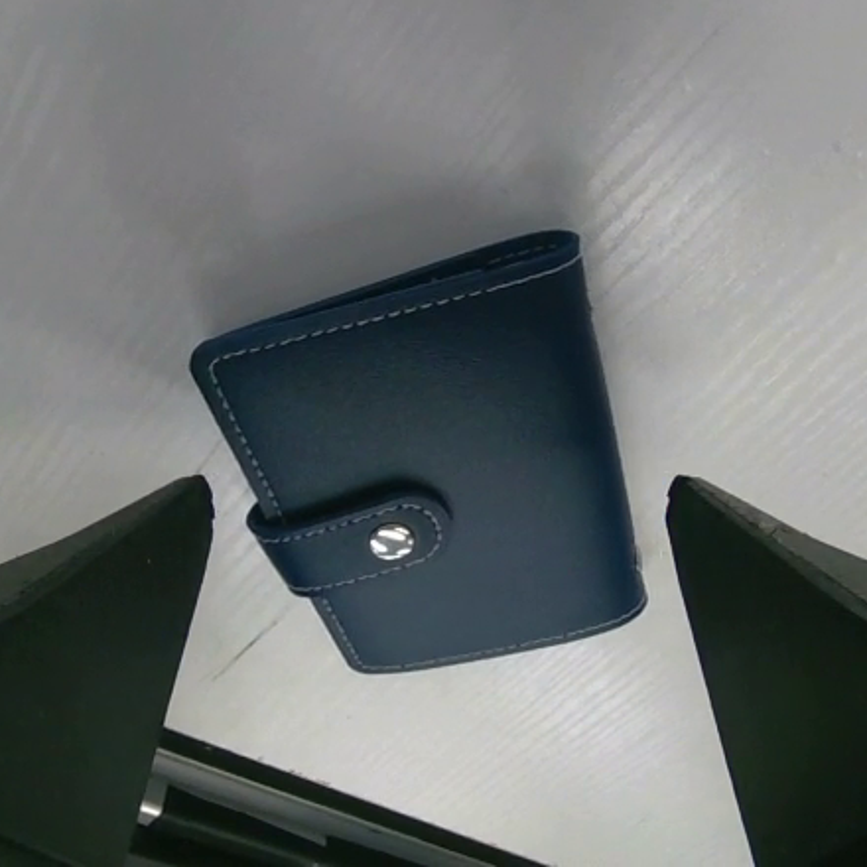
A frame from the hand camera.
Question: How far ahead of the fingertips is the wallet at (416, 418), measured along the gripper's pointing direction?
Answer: 1.7cm

